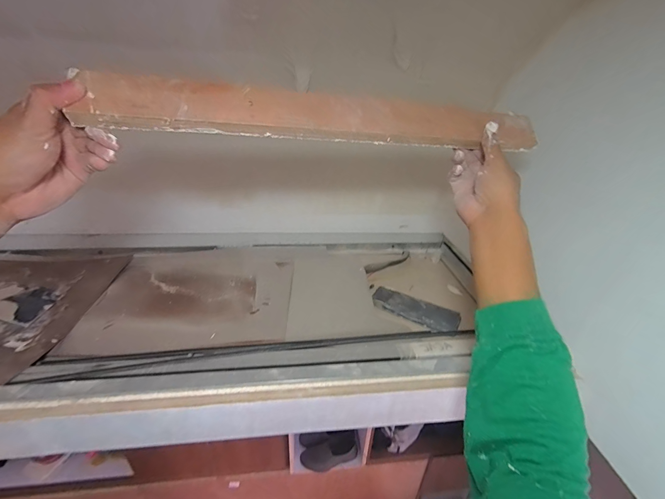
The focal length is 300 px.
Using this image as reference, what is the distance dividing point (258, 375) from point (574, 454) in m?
0.366

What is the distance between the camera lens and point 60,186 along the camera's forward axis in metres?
0.295

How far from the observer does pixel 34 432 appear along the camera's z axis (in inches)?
14.84

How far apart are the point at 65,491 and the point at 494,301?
1.842 m

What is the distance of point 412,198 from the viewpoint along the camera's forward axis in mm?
805

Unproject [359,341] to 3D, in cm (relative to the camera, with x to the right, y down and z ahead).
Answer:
(5.0, 17.1, 55.8)

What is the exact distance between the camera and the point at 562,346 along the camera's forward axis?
296 millimetres

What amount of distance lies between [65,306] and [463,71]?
90.3 centimetres

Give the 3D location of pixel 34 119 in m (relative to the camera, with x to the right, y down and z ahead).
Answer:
(-0.249, -0.109, 0.251)

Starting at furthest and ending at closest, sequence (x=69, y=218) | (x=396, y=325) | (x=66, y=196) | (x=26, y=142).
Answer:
(x=69, y=218) → (x=396, y=325) → (x=66, y=196) → (x=26, y=142)

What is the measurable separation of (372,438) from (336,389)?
118.4 centimetres

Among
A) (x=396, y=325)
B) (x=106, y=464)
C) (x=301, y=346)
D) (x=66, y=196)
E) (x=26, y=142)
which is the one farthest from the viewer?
(x=106, y=464)

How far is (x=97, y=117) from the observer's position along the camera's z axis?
0.895 ft

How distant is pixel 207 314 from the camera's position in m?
0.593

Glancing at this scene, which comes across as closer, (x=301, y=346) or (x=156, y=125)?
(x=156, y=125)

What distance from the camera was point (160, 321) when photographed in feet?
1.873

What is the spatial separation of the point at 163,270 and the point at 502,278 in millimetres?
709

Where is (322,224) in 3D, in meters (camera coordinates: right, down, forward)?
(-0.028, -0.071, 0.857)

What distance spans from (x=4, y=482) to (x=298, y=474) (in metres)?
1.140

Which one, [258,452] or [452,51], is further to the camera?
[258,452]

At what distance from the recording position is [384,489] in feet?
5.070

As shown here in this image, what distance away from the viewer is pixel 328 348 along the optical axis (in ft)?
1.725

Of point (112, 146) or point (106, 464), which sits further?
point (106, 464)
